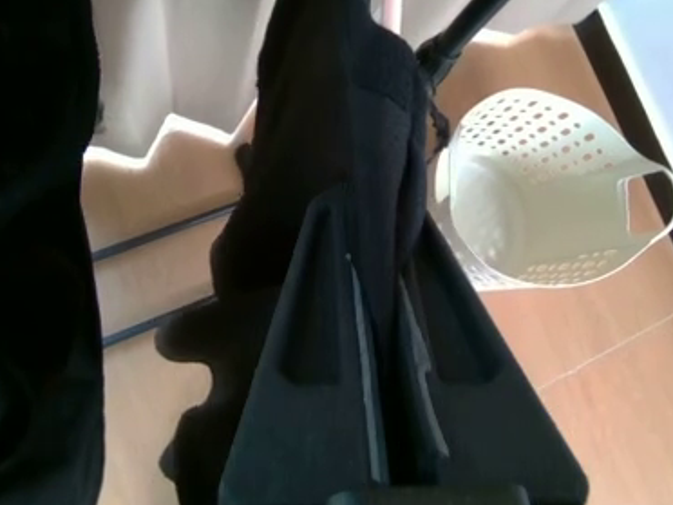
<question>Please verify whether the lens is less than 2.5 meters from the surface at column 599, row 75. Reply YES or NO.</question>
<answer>YES.</answer>
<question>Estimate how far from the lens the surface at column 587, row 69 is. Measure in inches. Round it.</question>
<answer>61 inches.</answer>
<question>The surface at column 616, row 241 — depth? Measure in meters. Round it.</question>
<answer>1.25 meters.</answer>
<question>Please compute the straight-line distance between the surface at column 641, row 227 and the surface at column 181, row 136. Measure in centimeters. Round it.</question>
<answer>99 centimeters.</answer>
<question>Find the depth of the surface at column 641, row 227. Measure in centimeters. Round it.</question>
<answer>123 centimeters.</answer>
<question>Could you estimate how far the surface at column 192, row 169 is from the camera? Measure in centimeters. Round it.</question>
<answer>125 centimeters.</answer>
